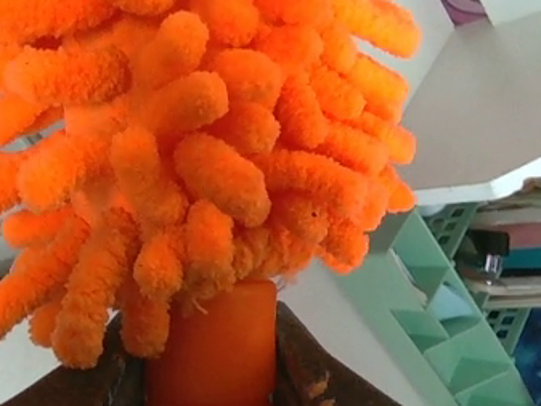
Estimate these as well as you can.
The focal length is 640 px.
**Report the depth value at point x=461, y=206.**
0.716 m

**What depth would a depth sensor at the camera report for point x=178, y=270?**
0.099 m

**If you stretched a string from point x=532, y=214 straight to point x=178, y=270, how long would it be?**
0.652 m

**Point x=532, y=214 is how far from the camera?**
0.685 m

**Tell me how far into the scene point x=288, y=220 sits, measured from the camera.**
0.109 m

